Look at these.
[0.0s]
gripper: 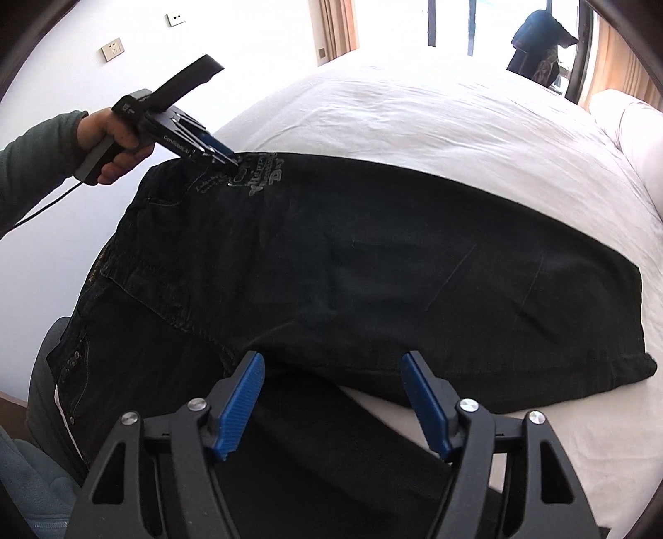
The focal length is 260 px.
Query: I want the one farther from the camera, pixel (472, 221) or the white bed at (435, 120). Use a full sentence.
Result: Seen from the camera, of pixel (472, 221) and the white bed at (435, 120) the further one is the white bed at (435, 120).
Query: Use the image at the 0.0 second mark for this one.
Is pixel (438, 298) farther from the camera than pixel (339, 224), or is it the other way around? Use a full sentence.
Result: Of pixel (438, 298) and pixel (339, 224), the more remote from the camera is pixel (339, 224).
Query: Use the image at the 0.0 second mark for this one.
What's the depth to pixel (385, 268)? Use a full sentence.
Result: The camera is separated from pixel (385, 268) by 195 mm.
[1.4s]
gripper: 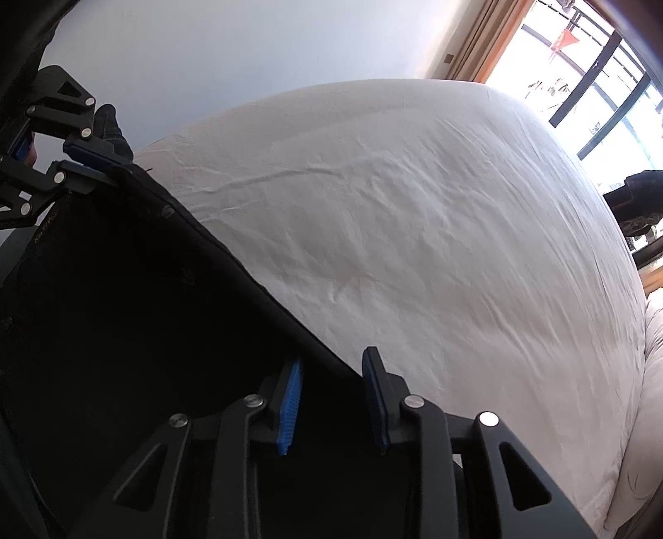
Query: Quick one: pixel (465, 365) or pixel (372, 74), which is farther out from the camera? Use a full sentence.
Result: Ranking pixel (372, 74) and pixel (465, 365) by depth, the farther comes out as pixel (372, 74).
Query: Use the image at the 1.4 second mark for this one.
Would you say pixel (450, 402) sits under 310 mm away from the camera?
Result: yep
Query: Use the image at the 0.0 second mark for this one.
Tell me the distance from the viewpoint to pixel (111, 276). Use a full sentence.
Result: The image puts pixel (111, 276) at a depth of 216 mm.
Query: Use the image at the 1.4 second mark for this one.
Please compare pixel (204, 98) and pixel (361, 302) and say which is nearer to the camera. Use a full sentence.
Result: Of pixel (204, 98) and pixel (361, 302), the shallower in depth is pixel (361, 302).
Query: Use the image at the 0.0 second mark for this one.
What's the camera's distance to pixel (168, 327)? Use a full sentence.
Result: Pixel (168, 327) sits 185 mm from the camera.
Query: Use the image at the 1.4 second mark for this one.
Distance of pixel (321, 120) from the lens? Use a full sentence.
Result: Pixel (321, 120) is at a depth of 247 mm.
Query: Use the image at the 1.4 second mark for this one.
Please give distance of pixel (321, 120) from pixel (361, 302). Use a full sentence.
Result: Taking depth into account, pixel (321, 120) and pixel (361, 302) are 211 mm apart.
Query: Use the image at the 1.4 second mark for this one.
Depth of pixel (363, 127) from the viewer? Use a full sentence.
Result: Pixel (363, 127) is at a depth of 256 mm.
